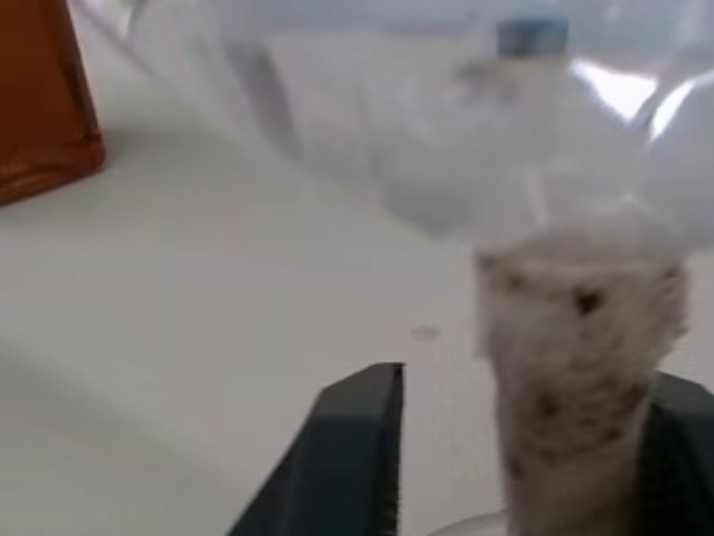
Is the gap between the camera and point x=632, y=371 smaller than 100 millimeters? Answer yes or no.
yes

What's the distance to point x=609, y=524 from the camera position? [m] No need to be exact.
Point x=609, y=524 sits about 0.08 meters away.

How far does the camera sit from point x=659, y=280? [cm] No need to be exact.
Approximately 6 centimeters.

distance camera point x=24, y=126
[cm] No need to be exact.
Roughly 26 centimeters from the viewpoint.

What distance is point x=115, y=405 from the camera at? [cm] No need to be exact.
It's 18 centimeters away.

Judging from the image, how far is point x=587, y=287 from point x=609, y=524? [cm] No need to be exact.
Roughly 3 centimeters.

